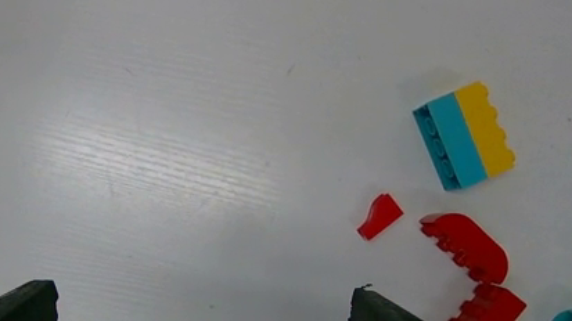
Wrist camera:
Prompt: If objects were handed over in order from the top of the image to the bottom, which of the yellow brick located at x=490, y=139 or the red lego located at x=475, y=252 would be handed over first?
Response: The yellow brick.

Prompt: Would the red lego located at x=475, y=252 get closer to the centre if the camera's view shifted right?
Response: Yes.

